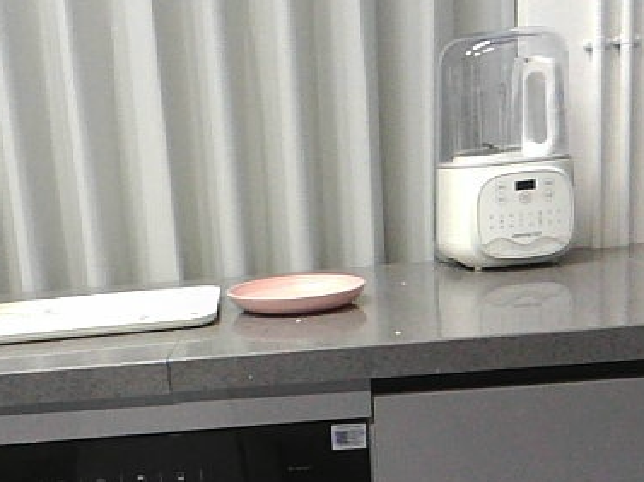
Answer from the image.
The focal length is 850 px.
the white blender span across (m): 0.22
the white blender overall length (m): 0.36
proximity winner the white blender vs the pink plate: pink plate
